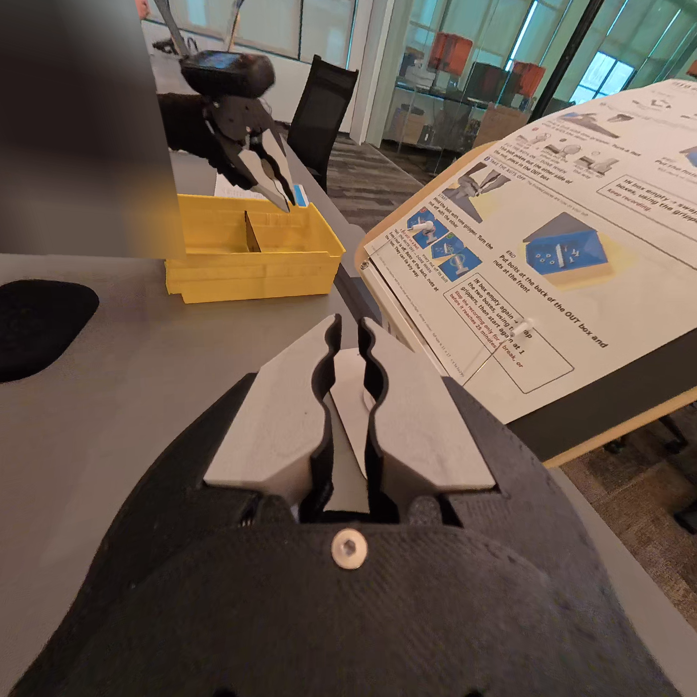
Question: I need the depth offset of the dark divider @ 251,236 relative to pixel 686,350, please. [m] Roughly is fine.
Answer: Around 0.39 m, I think.

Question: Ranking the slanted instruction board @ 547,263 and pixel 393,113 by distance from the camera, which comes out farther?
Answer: That would be pixel 393,113.

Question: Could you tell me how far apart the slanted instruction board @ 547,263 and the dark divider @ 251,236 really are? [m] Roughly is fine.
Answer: They're about 0.51 m apart.

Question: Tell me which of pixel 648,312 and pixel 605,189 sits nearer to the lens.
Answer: Pixel 648,312 is in front.

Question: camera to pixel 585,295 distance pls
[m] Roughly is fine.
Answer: The depth is 0.24 m.

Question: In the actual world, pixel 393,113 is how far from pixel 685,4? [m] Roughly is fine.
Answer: About 3.86 m apart.

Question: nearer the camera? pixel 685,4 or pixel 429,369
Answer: Pixel 429,369 is nearer.

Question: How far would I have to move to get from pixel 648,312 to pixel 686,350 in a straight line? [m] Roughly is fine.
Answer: Estimated: 0.03 m.

